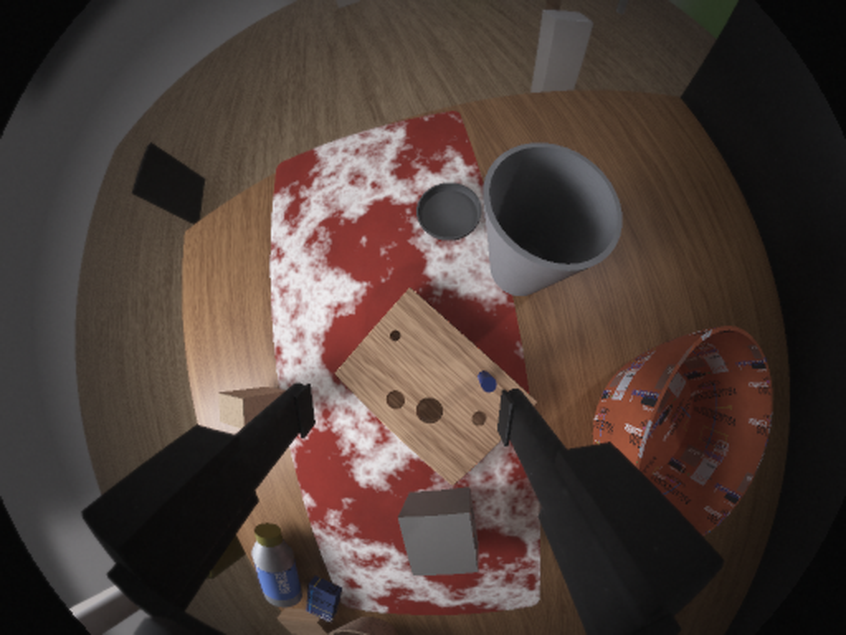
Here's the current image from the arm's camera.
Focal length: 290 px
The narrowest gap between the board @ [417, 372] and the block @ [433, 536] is 1 cm.
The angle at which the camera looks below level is 79 degrees.
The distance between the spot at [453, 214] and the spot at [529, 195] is 9 cm.
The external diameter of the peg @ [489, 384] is 1 cm.
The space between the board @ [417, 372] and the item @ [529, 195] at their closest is 5 cm.
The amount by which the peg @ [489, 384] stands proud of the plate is 5 cm.
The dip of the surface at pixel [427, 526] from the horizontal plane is 0 degrees.
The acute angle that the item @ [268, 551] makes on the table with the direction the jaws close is 88 degrees.
